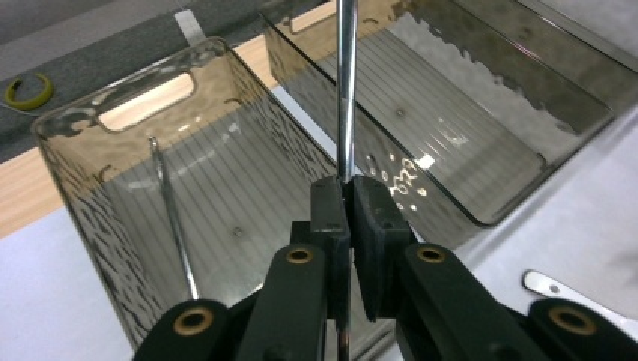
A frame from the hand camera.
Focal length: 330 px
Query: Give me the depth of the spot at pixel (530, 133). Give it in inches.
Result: 12.0 in
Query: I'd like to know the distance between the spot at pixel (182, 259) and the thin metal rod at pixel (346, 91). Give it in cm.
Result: 22.1 cm
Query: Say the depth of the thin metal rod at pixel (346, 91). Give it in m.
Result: 0.096 m
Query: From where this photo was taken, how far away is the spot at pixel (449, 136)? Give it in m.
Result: 0.320 m
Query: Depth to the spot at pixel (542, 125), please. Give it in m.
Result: 0.293 m
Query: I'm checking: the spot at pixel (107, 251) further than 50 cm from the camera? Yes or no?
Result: no
